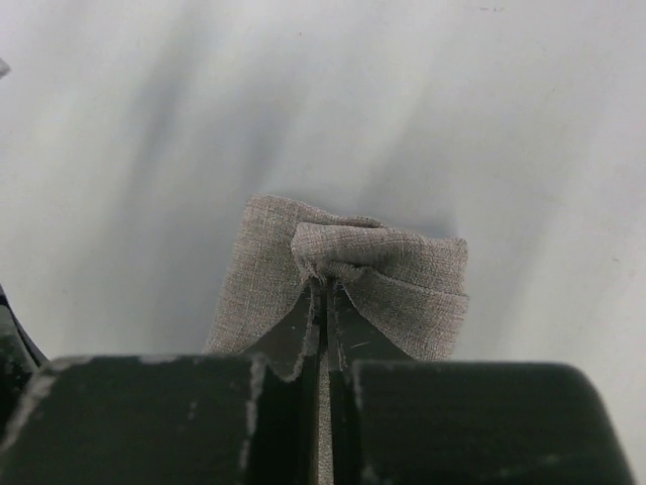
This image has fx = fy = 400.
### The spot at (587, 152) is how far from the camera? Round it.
It's roughly 0.15 meters from the lens.

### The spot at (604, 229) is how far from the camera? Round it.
It's roughly 0.15 meters from the lens.

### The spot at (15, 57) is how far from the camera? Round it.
It's roughly 0.20 meters from the lens.

